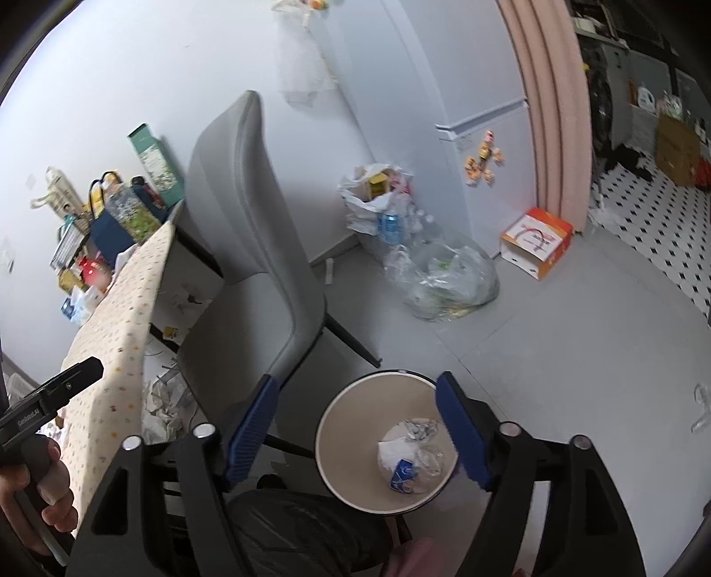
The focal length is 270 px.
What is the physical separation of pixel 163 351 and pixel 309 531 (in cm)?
137.0

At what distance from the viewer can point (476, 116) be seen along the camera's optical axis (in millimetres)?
588

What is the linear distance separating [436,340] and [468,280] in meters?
0.246

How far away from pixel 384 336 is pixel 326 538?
77.5 centimetres

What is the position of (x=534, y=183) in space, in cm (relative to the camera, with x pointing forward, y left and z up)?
(85.2, -72.4, 49.2)

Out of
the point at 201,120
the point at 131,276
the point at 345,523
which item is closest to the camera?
the point at 345,523

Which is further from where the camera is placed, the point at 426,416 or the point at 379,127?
the point at 379,127

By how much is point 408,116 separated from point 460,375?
82.2 centimetres

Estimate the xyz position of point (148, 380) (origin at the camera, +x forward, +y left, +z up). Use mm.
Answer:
(1205, 1206, -441)

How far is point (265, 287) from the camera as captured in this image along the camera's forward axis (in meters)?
0.719

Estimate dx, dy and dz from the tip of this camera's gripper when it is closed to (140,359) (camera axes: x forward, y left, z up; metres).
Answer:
(0.137, 0.279, -0.034)

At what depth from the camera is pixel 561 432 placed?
54.6 centimetres

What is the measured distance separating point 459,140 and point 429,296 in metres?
0.504

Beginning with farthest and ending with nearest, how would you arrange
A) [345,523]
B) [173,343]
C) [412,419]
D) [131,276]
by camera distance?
[173,343] → [412,419] → [131,276] → [345,523]

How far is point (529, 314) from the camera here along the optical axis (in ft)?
2.630

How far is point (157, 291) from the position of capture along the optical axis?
36.7cm

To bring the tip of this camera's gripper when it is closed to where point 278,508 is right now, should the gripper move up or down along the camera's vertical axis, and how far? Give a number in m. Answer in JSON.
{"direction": "down", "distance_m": 0.233}

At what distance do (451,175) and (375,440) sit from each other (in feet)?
2.522

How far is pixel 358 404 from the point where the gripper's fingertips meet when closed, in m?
0.386

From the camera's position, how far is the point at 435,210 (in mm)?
953

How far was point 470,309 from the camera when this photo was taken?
2.932 feet

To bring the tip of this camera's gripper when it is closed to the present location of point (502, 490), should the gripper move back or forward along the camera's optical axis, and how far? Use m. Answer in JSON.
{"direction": "back", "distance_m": 0.080}

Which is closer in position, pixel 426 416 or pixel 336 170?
pixel 426 416

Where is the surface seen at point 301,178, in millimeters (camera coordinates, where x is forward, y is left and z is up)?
(1053, 227, 534)

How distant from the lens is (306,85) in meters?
0.778

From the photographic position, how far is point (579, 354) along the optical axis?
641mm

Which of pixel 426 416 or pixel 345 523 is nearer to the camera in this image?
pixel 345 523
